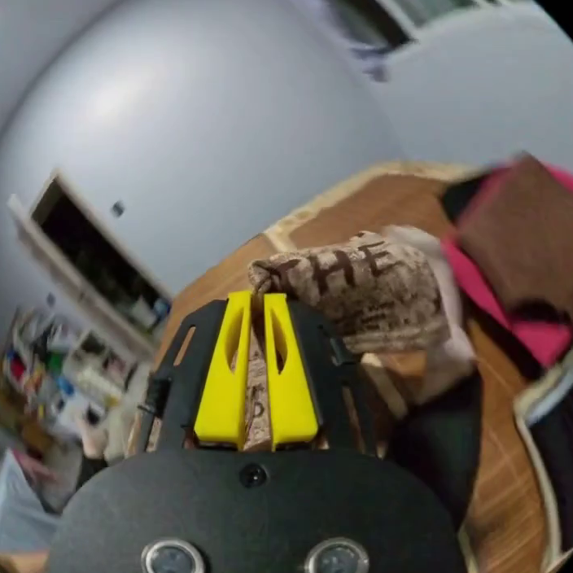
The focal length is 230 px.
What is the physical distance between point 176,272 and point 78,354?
61.32 inches

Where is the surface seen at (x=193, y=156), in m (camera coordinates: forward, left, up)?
(1.485, 0.672, 0.990)

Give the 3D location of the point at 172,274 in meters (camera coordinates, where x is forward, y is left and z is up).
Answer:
(1.927, 1.041, 0.123)

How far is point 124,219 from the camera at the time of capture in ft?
5.302

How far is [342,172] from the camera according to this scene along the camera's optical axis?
5.507 feet

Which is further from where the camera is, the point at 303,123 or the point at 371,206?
the point at 303,123

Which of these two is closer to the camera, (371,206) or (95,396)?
(371,206)

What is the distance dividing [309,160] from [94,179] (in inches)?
69.79

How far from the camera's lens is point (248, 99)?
1.335 metres

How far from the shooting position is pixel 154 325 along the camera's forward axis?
317.1cm

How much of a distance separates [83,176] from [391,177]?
2.318 metres

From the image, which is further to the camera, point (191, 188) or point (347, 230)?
point (191, 188)

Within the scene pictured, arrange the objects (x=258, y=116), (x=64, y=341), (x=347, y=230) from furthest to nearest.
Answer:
(x=64, y=341), (x=258, y=116), (x=347, y=230)

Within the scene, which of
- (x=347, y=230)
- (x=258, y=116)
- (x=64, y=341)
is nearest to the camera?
(x=347, y=230)

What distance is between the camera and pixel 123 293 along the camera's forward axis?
305.4 centimetres

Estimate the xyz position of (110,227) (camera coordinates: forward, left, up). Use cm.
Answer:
(162.3, 154.2, 56.1)

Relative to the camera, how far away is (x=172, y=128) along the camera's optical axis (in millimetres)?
1336

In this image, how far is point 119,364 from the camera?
86.60 inches

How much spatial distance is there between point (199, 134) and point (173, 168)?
325mm

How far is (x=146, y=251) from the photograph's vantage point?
1785 millimetres

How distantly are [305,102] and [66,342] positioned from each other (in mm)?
3260

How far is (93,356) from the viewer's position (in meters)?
1.929

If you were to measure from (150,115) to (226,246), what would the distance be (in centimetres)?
122.5
